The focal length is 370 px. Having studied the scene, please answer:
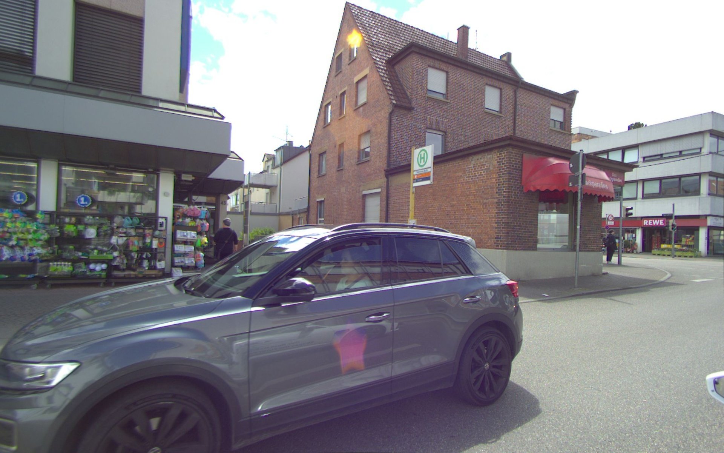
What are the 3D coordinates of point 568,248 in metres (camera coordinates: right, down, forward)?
(7.07, 0.64, 12.92)

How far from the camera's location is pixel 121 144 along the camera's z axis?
766 centimetres

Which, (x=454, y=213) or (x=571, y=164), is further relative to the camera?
(x=454, y=213)

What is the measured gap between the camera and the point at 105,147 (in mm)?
7536

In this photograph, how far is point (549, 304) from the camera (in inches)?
312

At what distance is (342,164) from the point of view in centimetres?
2120

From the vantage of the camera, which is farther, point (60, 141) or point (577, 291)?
point (577, 291)

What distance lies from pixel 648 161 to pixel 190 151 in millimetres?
43280

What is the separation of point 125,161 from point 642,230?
154ft

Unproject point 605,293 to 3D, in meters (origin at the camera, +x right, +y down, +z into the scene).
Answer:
(6.17, 1.57, 9.50)

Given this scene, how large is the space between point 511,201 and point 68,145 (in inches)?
439

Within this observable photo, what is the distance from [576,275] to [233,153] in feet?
40.7

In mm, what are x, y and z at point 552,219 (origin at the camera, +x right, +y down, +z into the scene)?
(9519, -480, 18781)

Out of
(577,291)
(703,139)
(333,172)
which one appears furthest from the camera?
(703,139)

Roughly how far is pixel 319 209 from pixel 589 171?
16119 mm

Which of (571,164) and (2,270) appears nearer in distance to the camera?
(2,270)

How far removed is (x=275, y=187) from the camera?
113ft

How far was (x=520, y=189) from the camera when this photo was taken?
11509mm

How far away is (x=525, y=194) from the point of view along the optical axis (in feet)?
38.4

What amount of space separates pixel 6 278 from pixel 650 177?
47.1 meters

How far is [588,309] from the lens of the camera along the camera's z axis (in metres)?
7.56

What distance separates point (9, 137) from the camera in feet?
22.6

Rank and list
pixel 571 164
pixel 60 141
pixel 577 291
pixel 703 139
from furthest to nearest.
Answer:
pixel 703 139 → pixel 571 164 → pixel 577 291 → pixel 60 141
